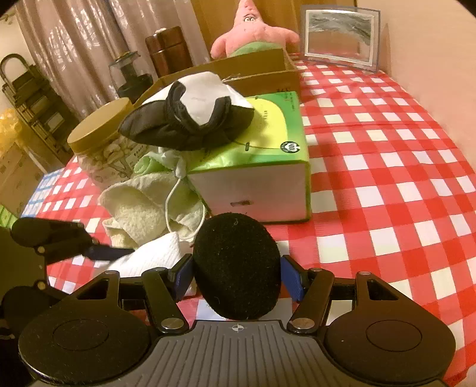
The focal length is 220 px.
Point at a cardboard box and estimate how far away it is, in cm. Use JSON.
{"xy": [258, 176], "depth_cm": 16.8}
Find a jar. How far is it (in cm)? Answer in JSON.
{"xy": [106, 155], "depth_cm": 20.6}
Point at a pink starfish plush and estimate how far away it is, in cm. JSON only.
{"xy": [250, 29], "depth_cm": 42.3}
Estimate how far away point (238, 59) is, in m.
0.464
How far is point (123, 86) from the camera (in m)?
0.552
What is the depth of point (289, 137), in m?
0.166
